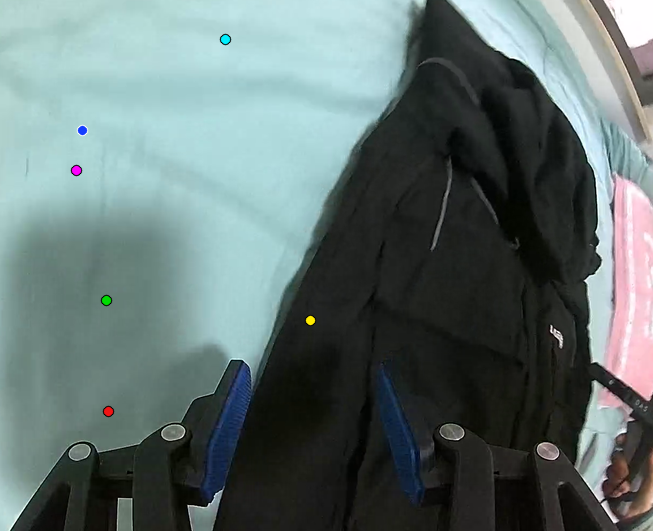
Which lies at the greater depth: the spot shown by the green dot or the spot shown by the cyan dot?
spot shown by the cyan dot

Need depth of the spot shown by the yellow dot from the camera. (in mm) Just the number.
177

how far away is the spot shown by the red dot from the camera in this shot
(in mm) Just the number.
126

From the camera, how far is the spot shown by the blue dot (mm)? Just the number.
130

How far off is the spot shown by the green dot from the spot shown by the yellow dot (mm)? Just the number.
107

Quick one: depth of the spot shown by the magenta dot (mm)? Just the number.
128

